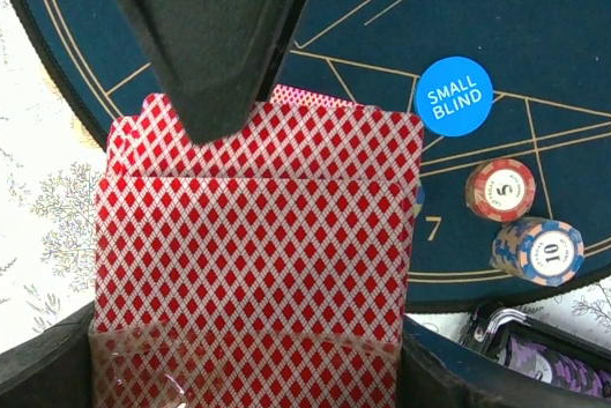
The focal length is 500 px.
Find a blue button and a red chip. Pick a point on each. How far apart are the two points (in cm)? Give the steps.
Blue button: pixel (452, 97), depth ≈ 31.9 cm
Red chip: pixel (500, 187), depth ≈ 31.9 cm
Offset across the image ≈ 6.6 cm
Depth offset = 31.9 − 31.9 = 0.0 cm
Straight-line distance = √(offset across the image² + depth offset²) = √(6.6² + 0.0²) = 6.6 cm
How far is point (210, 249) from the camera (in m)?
0.10
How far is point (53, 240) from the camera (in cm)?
33.1
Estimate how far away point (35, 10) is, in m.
0.31
